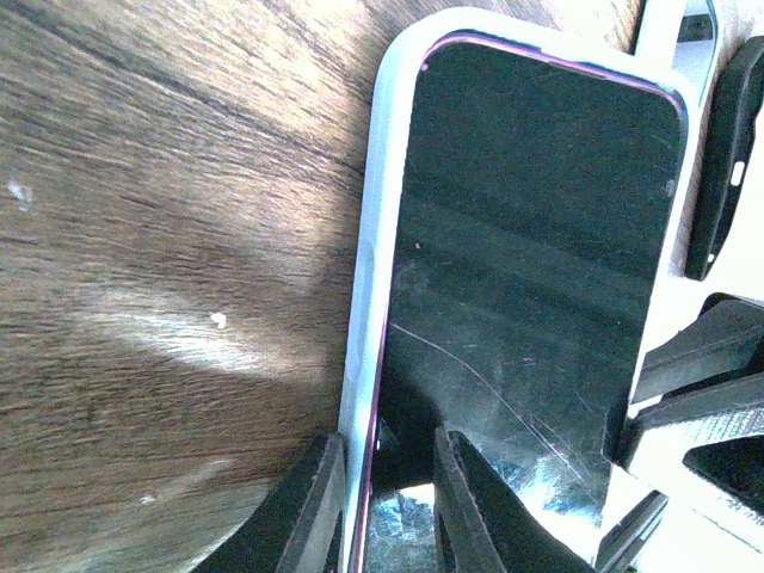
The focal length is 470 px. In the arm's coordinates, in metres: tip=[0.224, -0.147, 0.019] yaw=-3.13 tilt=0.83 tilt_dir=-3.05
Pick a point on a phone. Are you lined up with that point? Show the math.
Phone: pixel (529, 170)
Going straight down, the gripper lands at: (389, 460)
Error right in the image ≈ 0.030 m
Error up in the image ≈ 0.056 m
Image right, in the arm's axes = (cos(yaw), sin(yaw)) = (cos(-3.13), sin(-3.13)) = (-1.000, -0.012)
Image up, in the arm's axes = (-sin(yaw), cos(yaw)) = (0.012, -1.000)
Move = error right × image right + error up × image up = 0.030 × (-1.000, -0.012) + 0.056 × (0.012, -1.000) = (-0.029, -0.056) m
Goal = tip + move = (0.224, -0.147) + (-0.029, -0.056) = (0.195, -0.203) m
Distance to move = √((-0.029)² + (-0.056)²) = 0.063 m
Lined up (within 0.02 m)? 0.063 ≥ 0.02, so no
